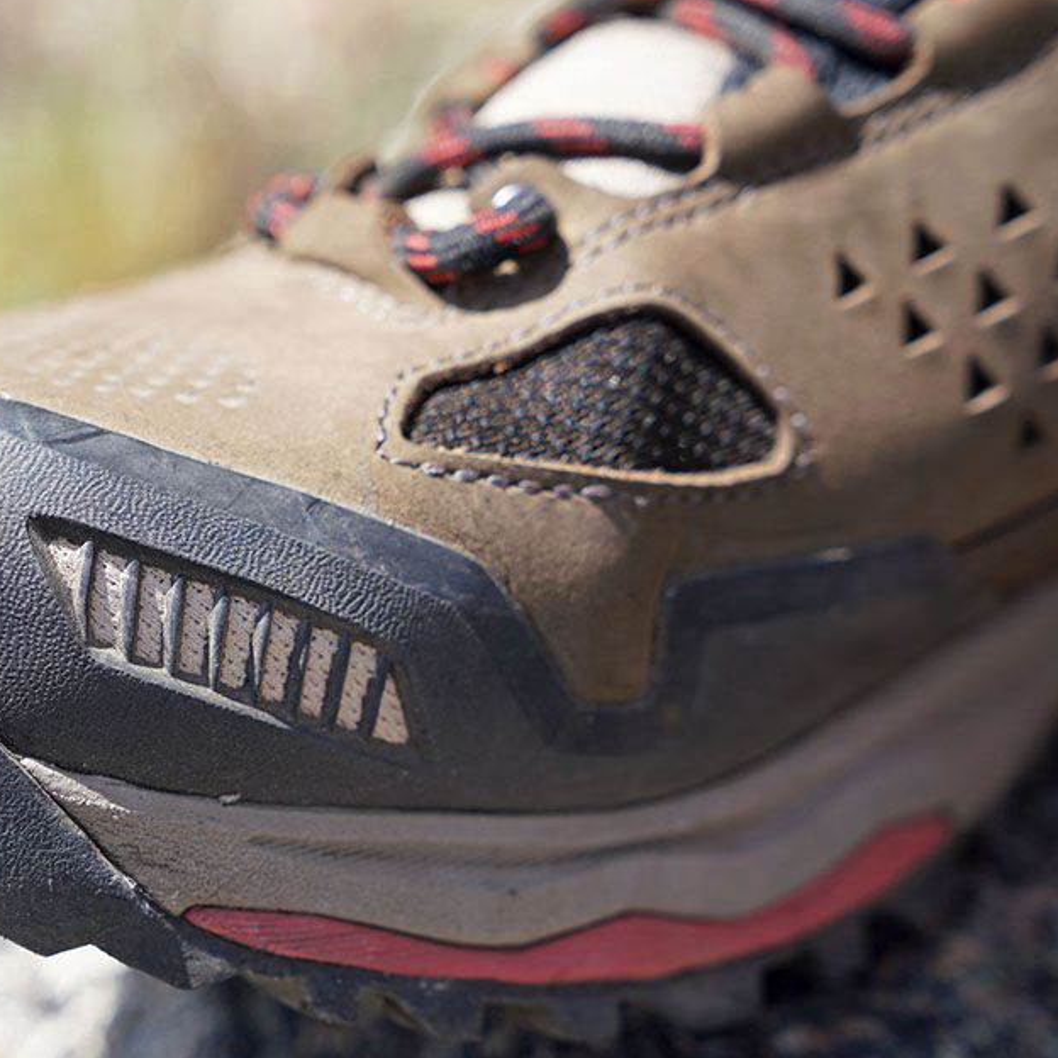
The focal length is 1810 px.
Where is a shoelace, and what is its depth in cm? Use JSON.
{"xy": [673, 150], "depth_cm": 20.5}
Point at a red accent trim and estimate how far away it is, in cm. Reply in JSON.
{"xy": [601, 938], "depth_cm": 19.9}
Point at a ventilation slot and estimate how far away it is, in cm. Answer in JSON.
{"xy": [226, 640], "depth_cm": 18.0}
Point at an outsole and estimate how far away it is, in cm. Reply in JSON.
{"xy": [0, 826], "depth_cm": 17.4}
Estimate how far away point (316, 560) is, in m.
0.181
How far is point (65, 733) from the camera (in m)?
0.176
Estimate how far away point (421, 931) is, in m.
0.189
